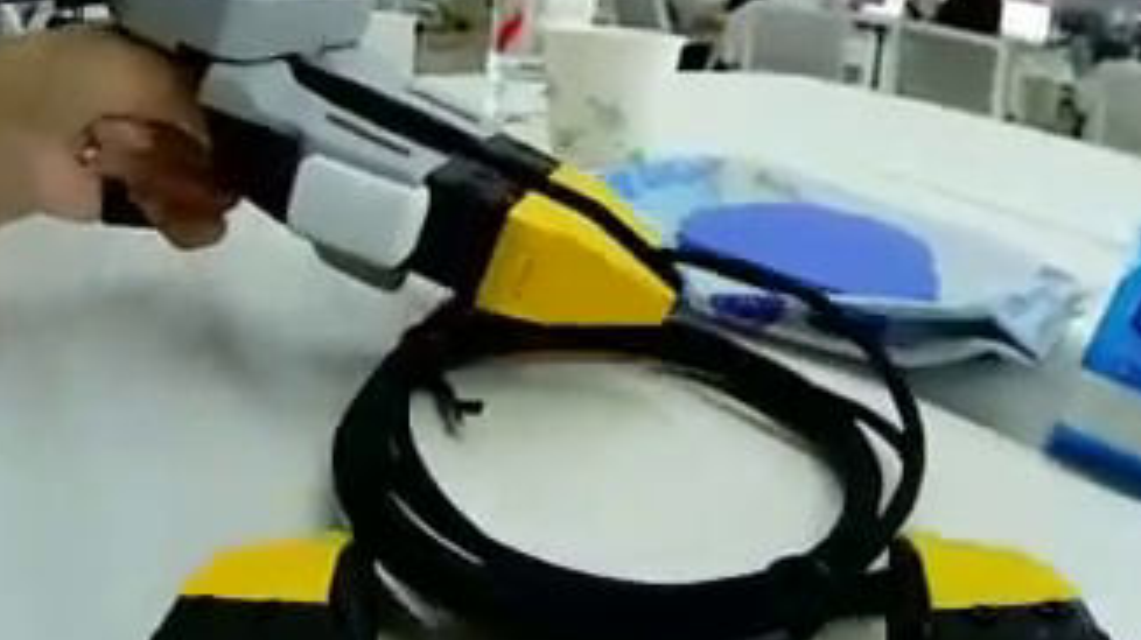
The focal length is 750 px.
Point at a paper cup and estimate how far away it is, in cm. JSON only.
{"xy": [607, 78], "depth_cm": 35.8}
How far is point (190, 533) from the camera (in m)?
0.124
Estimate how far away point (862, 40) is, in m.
2.787
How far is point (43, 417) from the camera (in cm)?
14.7
